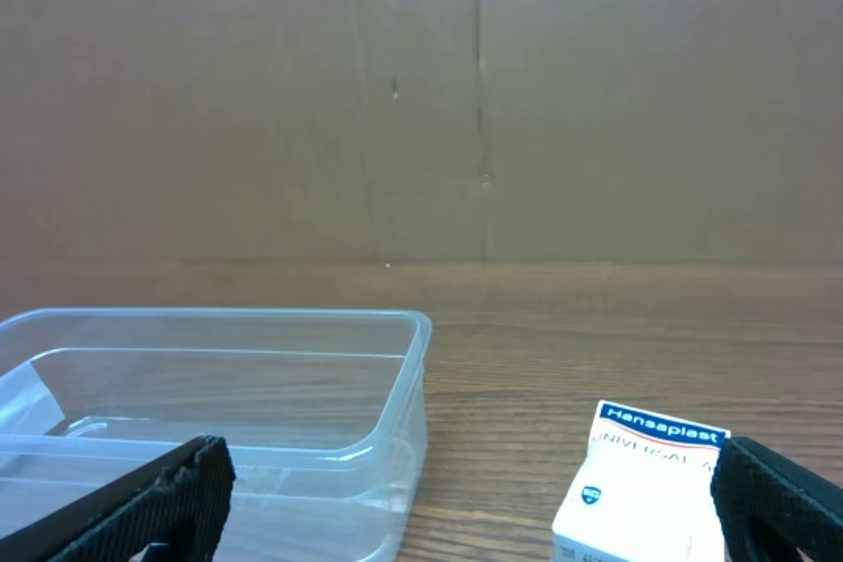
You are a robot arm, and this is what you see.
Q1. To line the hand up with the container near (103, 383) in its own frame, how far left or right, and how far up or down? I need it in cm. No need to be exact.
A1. Move the gripper 28 centimeters left and 17 centimeters down.

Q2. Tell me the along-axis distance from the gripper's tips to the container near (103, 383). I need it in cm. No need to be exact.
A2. Looks like 25 centimeters.

